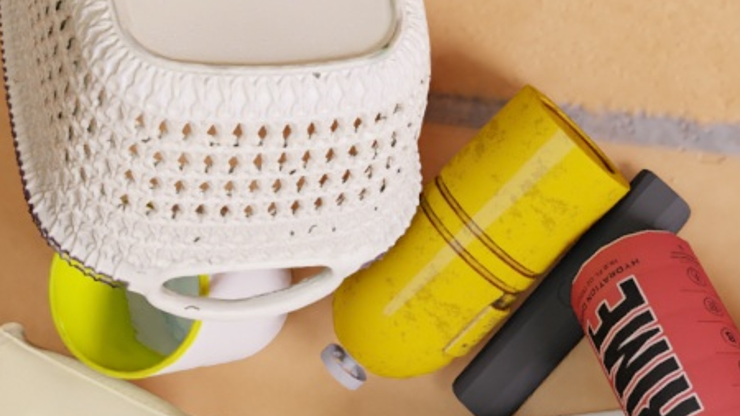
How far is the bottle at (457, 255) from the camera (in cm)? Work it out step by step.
Endpoints: (578, 126), (336, 378)
True span ≈ 16.7 cm
Span in pixels = sqrt((578 - 336)^2 + (378 - 126)^2) = 349 px
Focal length ≈ 1510 px
Depth = focal length * true span / span in pixels = 1510 * 16.7 / 349 = 72.3 cm
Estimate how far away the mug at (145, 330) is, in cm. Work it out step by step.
Endpoints: (48, 308), (284, 322)
True span ≈ 11.6 cm
Span in pixels = sqrt((284 - 48)^2 + (322 - 308)^2) = 236 px
Depth = focal length * true span / span in pixels = 1510 * 11.6 / 236 = 74.2 cm
